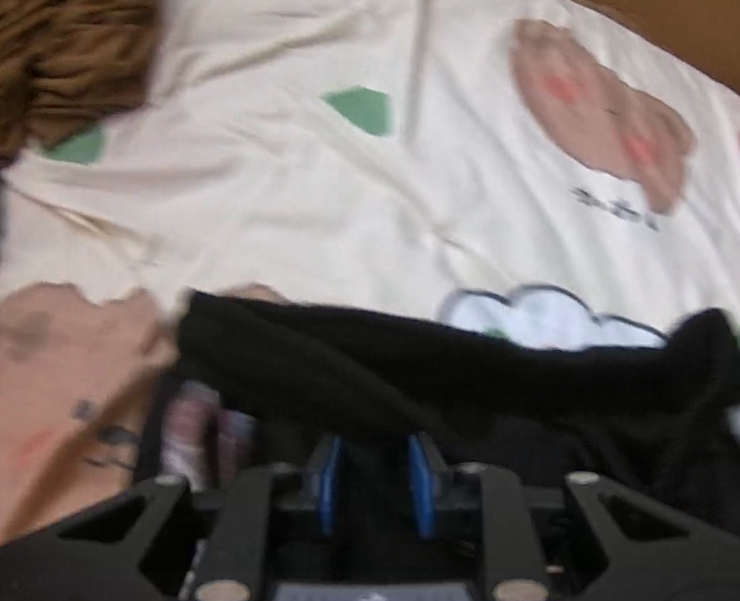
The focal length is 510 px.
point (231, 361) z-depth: 180 mm.
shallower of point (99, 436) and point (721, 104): Point (99, 436).
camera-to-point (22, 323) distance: 236 mm.
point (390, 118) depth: 338 mm.
